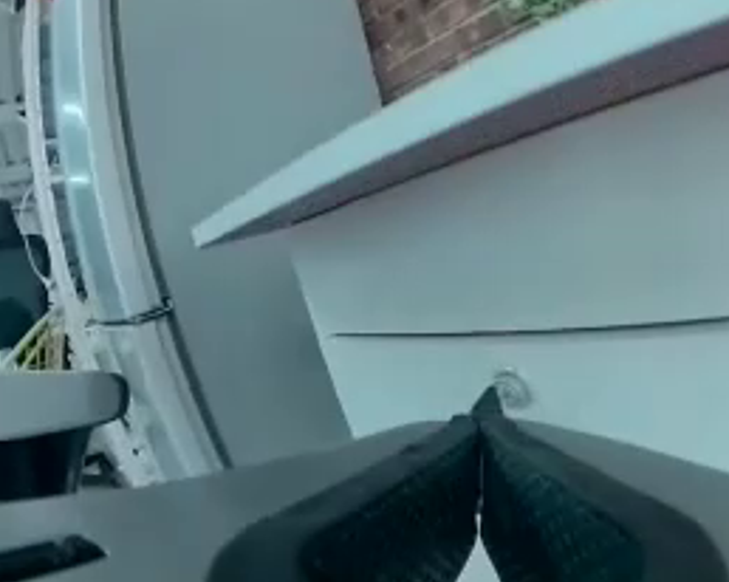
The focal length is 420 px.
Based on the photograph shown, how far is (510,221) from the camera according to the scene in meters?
0.151

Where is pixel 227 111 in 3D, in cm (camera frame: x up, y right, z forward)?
(26.7, -22.3, 63.1)

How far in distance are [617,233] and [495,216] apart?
0.159 ft

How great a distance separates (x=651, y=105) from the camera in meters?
0.096

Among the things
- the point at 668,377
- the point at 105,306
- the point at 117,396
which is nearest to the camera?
the point at 668,377

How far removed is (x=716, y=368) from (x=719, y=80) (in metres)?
0.093

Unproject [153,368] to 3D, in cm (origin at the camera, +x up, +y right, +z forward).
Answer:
(-10.3, -27.0, 55.3)

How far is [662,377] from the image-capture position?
125 millimetres

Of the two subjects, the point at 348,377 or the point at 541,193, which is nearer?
the point at 541,193

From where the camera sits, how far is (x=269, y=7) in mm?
671

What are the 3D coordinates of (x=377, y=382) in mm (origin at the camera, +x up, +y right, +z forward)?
(-57, 7, 268)

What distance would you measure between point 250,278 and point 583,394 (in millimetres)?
561

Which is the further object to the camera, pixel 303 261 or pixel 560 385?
pixel 303 261

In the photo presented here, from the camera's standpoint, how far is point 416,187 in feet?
0.599

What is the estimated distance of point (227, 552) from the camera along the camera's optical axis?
0.216 feet

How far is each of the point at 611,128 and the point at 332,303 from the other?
202 millimetres

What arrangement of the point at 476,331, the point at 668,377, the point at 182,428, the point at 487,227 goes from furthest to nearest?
1. the point at 182,428
2. the point at 476,331
3. the point at 487,227
4. the point at 668,377

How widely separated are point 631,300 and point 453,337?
9.1cm

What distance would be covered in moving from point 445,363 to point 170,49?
0.625 meters

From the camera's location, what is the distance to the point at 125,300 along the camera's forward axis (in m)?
0.537

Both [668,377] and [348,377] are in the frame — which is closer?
[668,377]

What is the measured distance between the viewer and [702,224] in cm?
9.8

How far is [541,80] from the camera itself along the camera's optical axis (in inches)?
2.69
